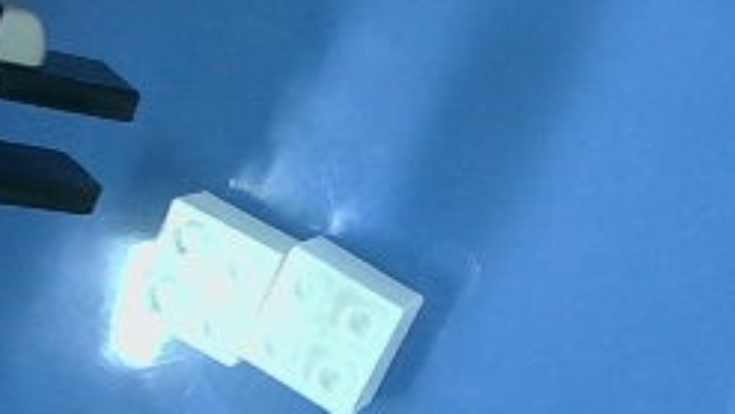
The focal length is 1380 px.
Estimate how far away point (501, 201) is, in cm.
34.2
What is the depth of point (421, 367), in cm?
34.9
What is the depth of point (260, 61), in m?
0.356
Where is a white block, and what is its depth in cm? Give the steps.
Position in the image: (334, 320)
Endpoints: (293, 387), (365, 267)
Size in pixels = sqrt((365 - 293)^2 + (387 - 267)^2) = 140 px
True size: about 3.4 cm
Depth = focal length * true size / size in pixels = 1380 * 3.4 / 140 = 33.5 cm
